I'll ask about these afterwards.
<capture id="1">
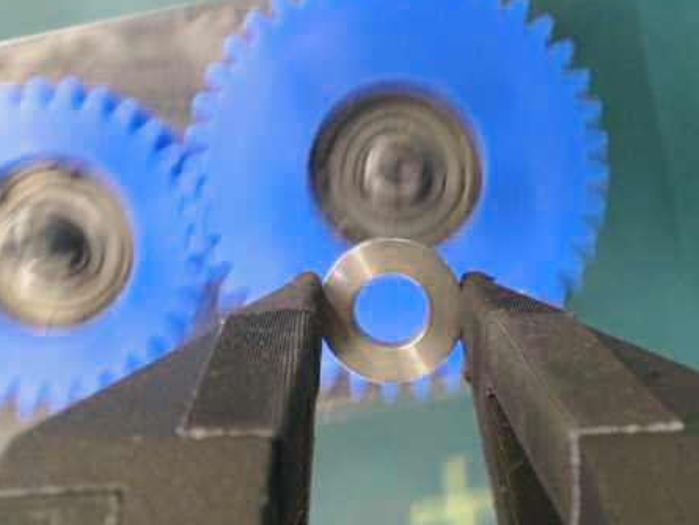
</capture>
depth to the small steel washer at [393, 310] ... 20 cm
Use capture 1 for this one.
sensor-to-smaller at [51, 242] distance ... 19 cm
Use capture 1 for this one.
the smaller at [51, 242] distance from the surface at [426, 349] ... 8 cm
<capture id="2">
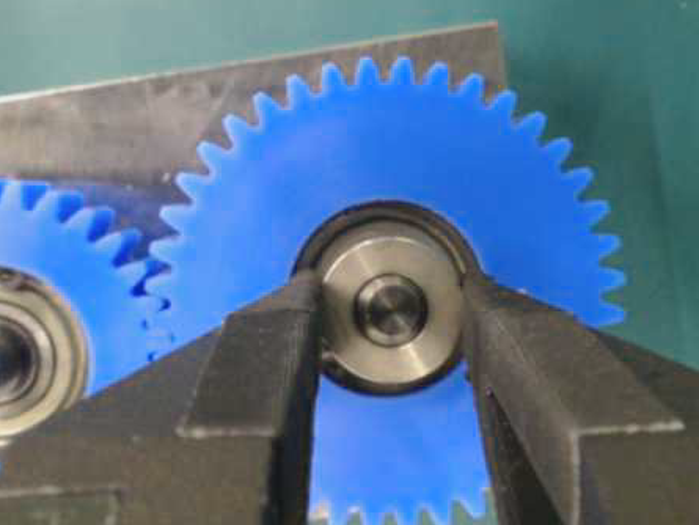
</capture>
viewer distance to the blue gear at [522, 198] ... 18 cm
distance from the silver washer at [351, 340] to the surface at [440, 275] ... 2 cm
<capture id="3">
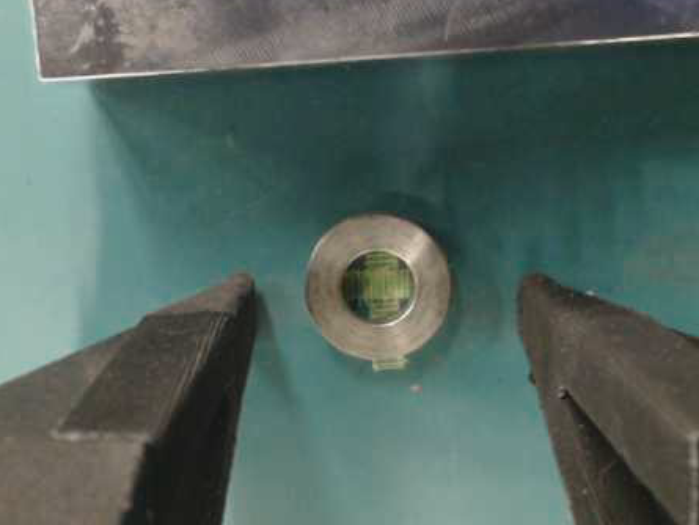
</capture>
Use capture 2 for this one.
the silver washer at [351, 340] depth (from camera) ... 17 cm
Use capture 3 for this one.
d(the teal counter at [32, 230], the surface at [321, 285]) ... 5 cm
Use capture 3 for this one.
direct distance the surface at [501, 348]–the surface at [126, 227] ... 7 cm
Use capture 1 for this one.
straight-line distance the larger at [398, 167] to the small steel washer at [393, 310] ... 3 cm
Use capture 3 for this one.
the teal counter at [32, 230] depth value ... 17 cm
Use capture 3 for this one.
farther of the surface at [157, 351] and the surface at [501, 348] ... The surface at [501, 348]
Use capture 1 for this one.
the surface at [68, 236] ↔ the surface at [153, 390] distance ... 10 cm
